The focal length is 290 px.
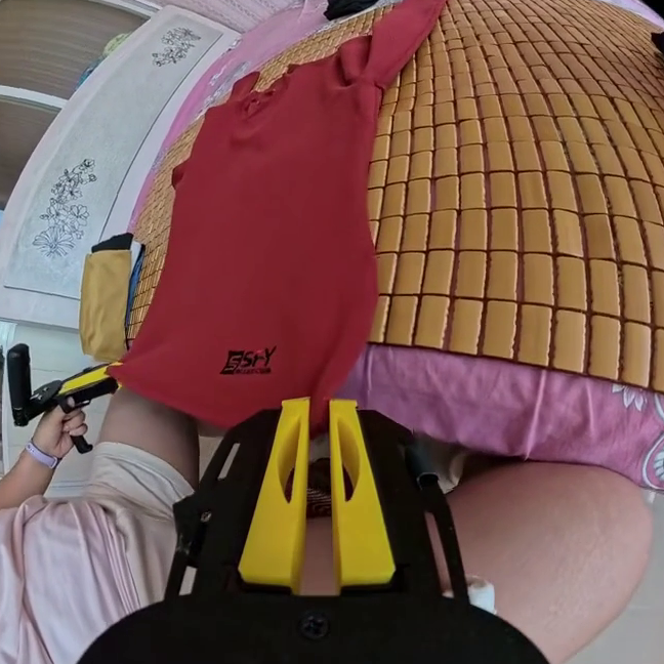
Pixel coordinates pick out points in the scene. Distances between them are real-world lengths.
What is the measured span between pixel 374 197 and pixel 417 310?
0.129 meters

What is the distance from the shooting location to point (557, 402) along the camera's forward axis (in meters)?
0.147

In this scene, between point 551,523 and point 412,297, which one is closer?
point 551,523

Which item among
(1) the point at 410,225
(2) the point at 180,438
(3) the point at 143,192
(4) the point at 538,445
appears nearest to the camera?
(4) the point at 538,445

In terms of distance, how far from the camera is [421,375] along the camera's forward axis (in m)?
0.203

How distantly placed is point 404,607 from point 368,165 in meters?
0.331

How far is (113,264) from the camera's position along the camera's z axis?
24.42 inches

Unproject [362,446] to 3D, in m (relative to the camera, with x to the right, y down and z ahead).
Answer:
(0.010, 0.037, 0.088)

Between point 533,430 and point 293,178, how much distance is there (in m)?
0.306

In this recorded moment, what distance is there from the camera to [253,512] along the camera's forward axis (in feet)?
0.204

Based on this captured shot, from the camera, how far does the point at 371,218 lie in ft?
0.857

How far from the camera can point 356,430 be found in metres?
0.095

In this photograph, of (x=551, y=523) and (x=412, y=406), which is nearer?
(x=551, y=523)

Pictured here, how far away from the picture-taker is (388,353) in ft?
0.710

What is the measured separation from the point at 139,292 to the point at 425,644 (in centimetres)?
82.5

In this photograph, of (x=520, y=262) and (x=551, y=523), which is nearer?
(x=551, y=523)

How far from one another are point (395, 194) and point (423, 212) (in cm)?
3.8

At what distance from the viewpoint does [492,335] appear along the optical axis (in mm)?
174

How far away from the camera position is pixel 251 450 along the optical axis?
8.4 centimetres

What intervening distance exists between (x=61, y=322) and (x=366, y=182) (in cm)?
120.3

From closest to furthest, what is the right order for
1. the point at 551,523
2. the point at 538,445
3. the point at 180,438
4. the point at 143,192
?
the point at 551,523, the point at 538,445, the point at 180,438, the point at 143,192

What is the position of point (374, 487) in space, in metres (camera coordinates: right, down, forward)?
(0.013, 0.043, 0.072)

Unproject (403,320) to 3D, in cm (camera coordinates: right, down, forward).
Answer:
(5.3, -1.0, 21.3)
